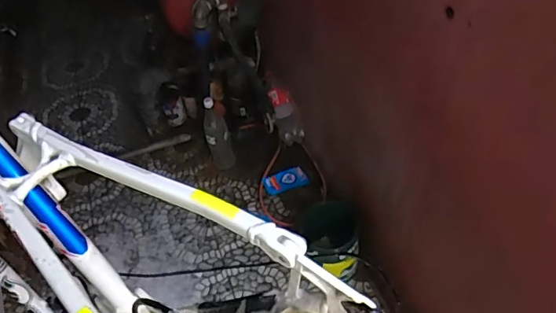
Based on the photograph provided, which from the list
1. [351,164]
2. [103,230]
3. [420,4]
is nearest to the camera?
[420,4]

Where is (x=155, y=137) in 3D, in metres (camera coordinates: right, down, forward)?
(-0.469, -0.074, 1.939)

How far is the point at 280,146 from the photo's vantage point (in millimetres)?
1886

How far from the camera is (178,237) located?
5.519ft

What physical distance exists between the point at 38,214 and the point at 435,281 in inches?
32.63

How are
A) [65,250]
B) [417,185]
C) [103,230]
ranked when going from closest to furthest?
[65,250], [417,185], [103,230]

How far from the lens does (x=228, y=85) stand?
6.221 feet

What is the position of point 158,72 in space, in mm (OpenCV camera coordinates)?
(-429, -300, 1809)

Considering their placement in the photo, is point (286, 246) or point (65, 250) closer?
point (286, 246)

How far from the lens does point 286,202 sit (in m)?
1.710

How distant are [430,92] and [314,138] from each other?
2.719ft

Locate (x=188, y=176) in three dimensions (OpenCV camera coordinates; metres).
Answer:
(-0.331, 0.074, 1.873)

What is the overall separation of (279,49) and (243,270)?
722mm

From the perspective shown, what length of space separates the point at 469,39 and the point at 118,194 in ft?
4.730

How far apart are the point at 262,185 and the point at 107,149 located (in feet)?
2.206

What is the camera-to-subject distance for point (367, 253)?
1420 millimetres

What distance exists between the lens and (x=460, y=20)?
704 mm

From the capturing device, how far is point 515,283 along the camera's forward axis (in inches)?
33.31

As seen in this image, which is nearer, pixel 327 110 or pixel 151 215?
pixel 327 110

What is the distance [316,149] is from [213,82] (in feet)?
1.904

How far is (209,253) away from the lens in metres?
1.637

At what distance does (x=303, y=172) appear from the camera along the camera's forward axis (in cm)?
177.9

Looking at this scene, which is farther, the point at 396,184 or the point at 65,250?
the point at 396,184
